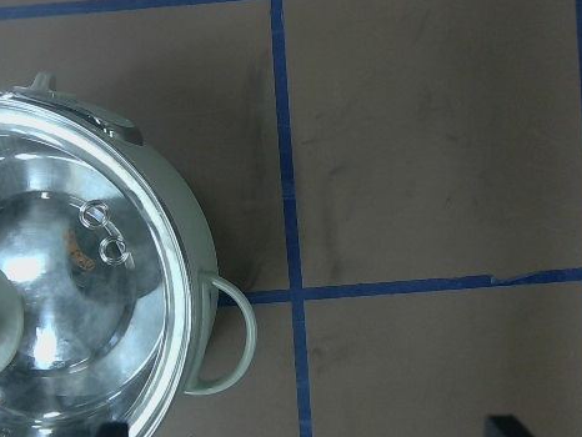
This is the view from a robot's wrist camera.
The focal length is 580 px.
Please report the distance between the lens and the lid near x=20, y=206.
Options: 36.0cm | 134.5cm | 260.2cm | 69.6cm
36.0cm

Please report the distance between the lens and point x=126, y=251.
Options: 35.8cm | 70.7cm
35.8cm

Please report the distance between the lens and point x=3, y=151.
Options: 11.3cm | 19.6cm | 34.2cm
34.2cm

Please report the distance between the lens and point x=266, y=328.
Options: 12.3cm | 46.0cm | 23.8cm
46.0cm

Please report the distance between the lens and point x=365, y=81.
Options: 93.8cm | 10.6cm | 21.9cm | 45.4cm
45.4cm

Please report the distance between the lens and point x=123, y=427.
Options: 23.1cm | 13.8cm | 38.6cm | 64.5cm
13.8cm

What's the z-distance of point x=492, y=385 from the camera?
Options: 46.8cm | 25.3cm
46.8cm

